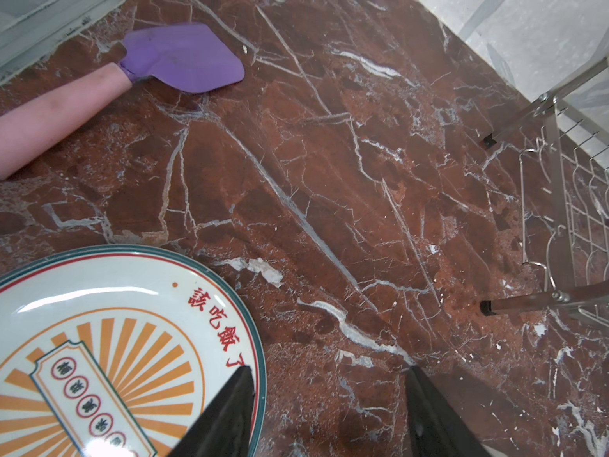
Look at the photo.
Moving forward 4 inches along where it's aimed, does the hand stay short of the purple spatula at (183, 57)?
Yes.
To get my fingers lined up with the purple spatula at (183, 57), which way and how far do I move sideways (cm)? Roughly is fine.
Left 12 centimetres.
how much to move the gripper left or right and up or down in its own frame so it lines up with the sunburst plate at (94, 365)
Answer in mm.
Left 145 millimetres / down 52 millimetres.
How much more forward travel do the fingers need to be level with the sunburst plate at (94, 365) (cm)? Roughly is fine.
5 centimetres.
